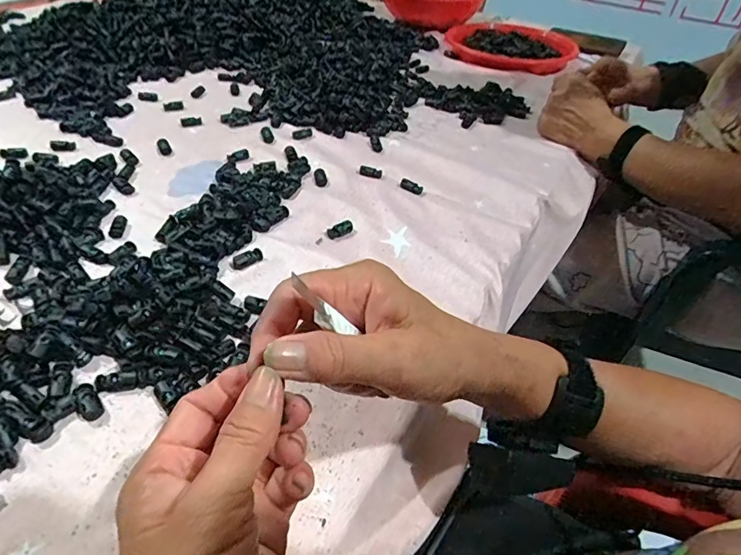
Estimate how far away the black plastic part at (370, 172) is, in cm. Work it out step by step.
Endpoints: (359, 169), (382, 175)
Actual size ≈ 2.9 cm
Size in the image = √((382 - 359)² + (175 - 169)²) = 24 px
Focal length ≈ 480 px
Distance = focal length × actual size / size in the image = 480 × 2.9 / 24 = 58.0 cm
